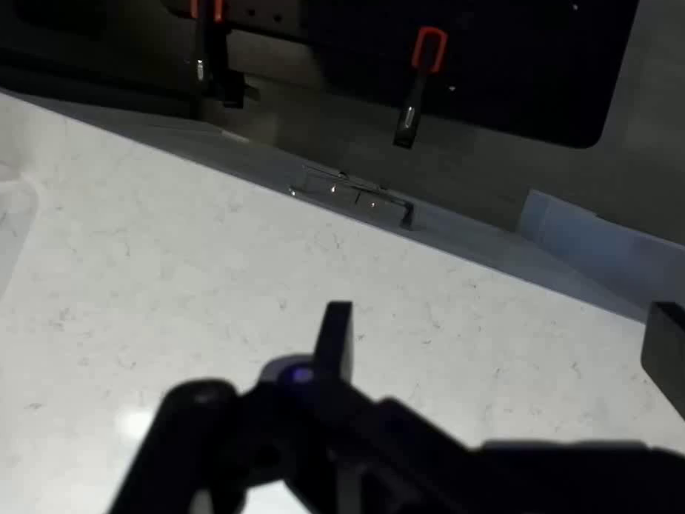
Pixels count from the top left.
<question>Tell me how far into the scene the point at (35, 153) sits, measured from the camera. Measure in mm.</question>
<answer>496 mm.</answer>
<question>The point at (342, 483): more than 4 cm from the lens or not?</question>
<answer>Yes.</answer>
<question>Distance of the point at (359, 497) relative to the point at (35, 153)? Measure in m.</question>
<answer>0.495 m.</answer>
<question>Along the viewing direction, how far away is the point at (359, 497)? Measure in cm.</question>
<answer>9.8 cm.</answer>
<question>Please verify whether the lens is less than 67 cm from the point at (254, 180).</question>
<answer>Yes.</answer>
